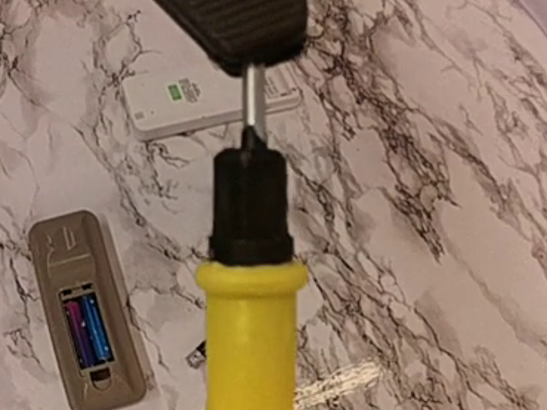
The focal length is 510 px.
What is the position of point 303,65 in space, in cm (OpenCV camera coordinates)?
(2.8, -12.4, 44.5)

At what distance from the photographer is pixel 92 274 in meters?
0.30

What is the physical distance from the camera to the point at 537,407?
344 mm

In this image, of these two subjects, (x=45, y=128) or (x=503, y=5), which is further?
(x=503, y=5)

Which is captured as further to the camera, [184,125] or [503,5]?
[503,5]

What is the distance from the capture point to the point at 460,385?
34.1cm

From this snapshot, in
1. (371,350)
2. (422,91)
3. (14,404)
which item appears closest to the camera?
(14,404)

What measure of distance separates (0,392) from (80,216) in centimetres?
12.8

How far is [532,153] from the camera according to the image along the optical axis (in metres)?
0.46

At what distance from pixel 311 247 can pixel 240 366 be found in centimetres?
29.0

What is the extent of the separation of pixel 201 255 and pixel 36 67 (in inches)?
8.56

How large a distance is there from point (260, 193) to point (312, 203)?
30.4 cm

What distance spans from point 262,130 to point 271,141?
0.32 m

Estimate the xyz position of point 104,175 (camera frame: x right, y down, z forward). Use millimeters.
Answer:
(-123, -22, 358)

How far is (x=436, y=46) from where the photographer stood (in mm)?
498

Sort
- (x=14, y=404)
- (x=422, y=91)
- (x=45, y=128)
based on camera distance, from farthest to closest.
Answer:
(x=422, y=91)
(x=45, y=128)
(x=14, y=404)

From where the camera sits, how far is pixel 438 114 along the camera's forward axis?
45.3 cm

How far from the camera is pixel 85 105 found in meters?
0.38

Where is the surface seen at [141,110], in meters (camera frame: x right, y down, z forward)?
(-0.098, -0.071, 0.369)

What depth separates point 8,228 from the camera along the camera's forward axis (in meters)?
0.32

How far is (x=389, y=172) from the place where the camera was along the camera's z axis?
1.347 feet

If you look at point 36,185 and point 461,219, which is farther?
point 461,219

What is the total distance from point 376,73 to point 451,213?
14.9 centimetres
